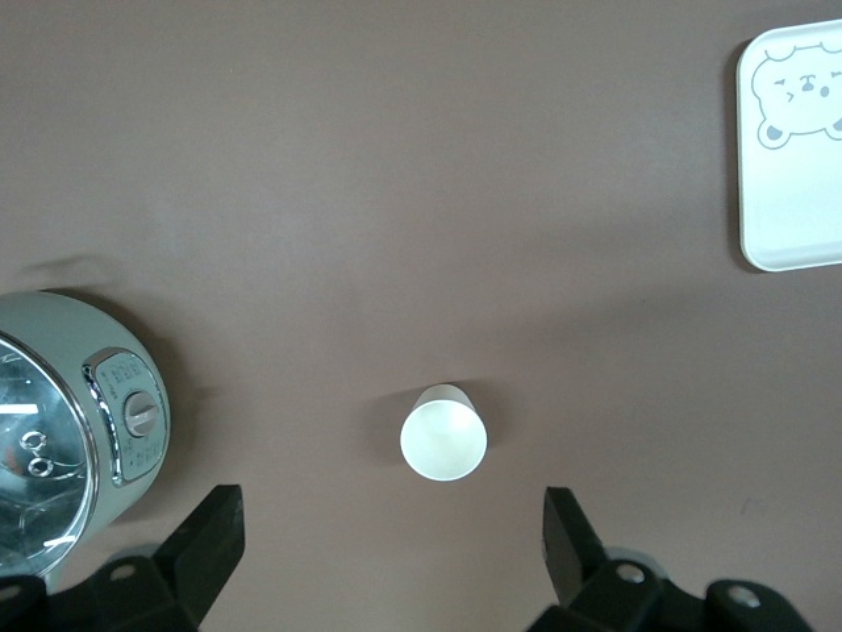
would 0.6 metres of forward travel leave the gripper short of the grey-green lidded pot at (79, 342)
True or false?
False
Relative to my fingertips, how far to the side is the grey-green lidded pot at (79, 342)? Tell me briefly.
From here, 0.293 metres left.
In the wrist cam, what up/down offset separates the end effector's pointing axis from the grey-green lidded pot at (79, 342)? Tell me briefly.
0.019 metres up.
